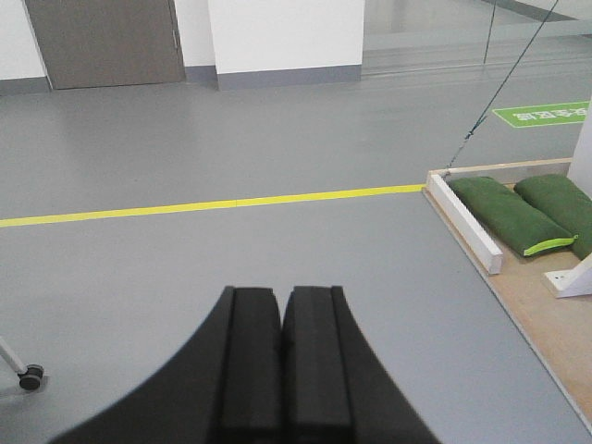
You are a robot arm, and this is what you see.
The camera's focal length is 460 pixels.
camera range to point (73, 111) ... 2.8 m.
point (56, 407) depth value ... 1.1 m.
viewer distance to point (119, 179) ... 2.0 m.
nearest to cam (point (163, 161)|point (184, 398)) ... Point (184, 398).
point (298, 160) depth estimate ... 2.1 m.
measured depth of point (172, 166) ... 2.1 m.
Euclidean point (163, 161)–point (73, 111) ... 1.0 m.
